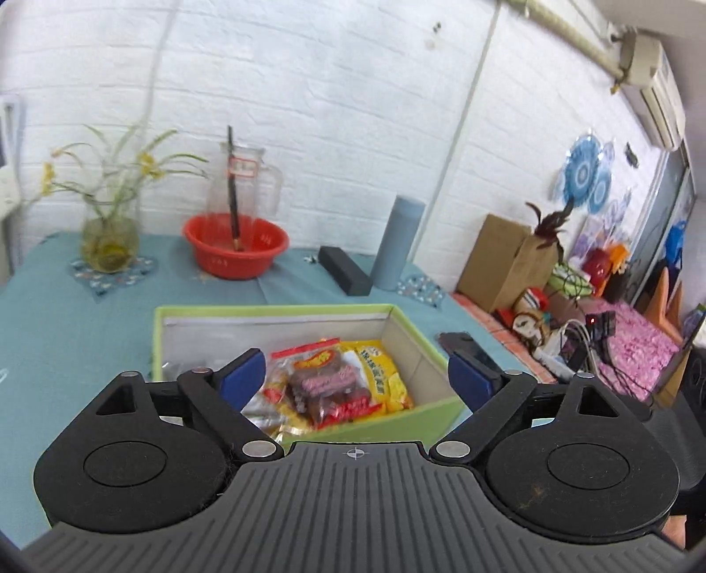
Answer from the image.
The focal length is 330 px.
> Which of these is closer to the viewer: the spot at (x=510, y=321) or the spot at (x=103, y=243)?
The spot at (x=103, y=243).
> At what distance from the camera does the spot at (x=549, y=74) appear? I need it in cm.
Approx. 73.3 cm.
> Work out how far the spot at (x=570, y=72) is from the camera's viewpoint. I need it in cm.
Approx. 75.6 cm.
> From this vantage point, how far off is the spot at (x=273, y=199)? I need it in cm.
Approx. 54.7 cm.
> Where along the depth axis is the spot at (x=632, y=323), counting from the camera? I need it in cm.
Approx. 138.7 cm.
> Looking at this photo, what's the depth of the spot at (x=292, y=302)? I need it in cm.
Approx. 51.5 cm.
